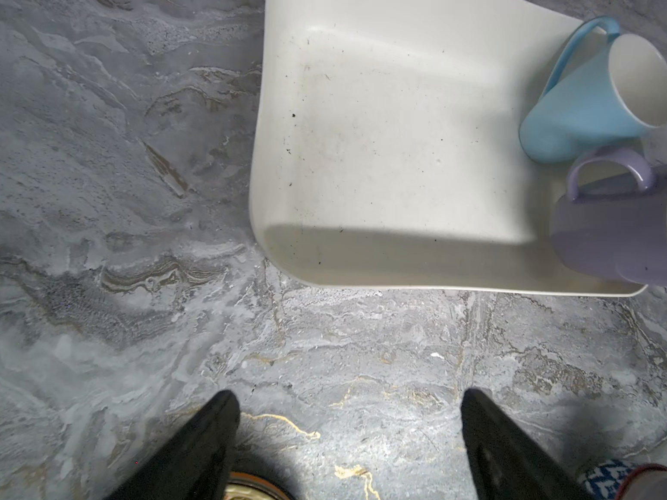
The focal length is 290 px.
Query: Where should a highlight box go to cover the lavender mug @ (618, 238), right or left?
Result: Right
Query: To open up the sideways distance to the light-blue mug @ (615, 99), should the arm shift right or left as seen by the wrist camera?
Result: Left
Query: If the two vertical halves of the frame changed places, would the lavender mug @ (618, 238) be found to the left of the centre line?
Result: Yes
